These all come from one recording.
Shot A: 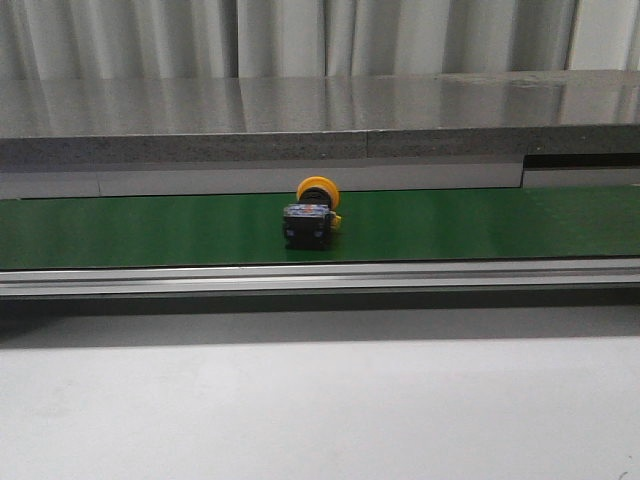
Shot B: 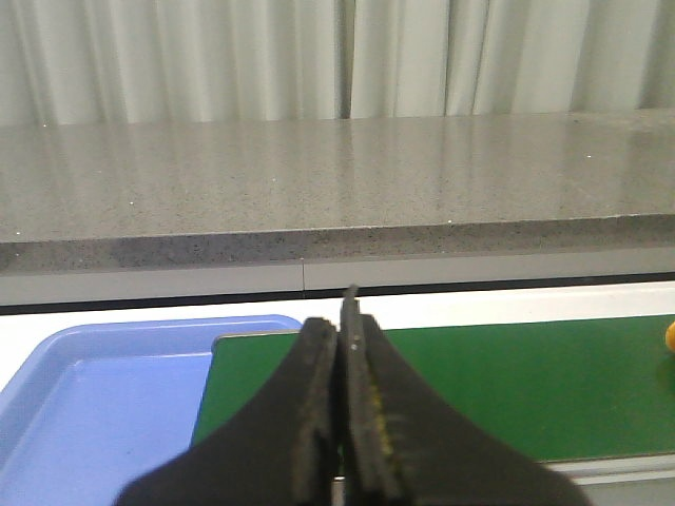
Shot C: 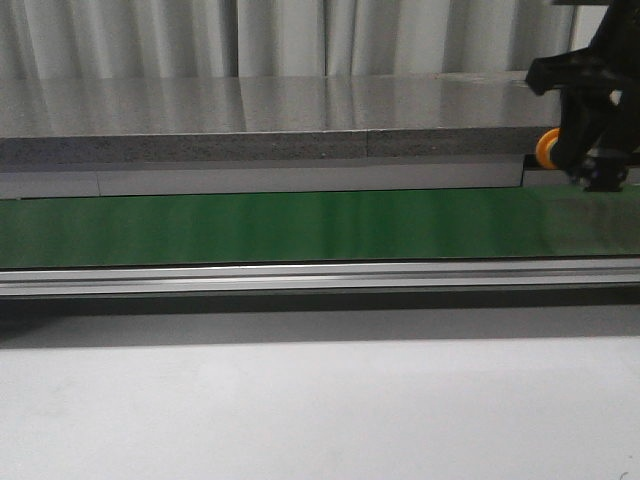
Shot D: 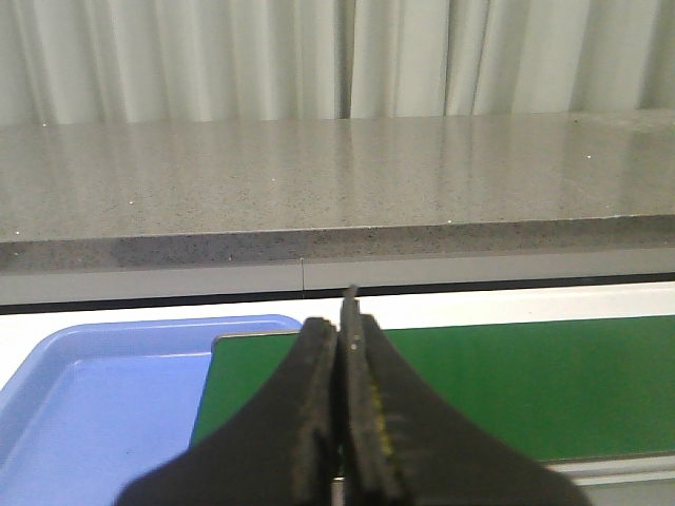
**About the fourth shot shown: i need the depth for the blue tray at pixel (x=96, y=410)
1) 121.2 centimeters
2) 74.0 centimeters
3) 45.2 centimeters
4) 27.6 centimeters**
3)

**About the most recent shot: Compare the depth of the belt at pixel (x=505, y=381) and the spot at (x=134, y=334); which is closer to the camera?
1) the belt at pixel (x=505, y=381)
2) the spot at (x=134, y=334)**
1)

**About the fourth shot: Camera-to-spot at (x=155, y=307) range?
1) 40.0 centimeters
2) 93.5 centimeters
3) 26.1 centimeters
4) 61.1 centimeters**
4)

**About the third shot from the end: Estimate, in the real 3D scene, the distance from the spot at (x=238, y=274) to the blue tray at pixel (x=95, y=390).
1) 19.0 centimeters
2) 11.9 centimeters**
1)

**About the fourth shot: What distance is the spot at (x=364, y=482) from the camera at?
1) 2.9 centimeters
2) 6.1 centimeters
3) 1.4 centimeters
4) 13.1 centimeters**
2)

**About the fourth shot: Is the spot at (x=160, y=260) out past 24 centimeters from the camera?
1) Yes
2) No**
1)

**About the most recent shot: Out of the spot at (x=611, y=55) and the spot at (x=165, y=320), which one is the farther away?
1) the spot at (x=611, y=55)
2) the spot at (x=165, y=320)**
1)

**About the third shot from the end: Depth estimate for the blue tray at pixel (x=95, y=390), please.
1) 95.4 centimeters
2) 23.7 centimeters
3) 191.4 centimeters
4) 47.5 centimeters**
4)

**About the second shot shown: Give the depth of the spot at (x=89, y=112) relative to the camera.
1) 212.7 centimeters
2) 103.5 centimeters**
2)

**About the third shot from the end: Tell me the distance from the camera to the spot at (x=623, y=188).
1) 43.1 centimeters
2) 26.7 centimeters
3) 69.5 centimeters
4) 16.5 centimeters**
3)

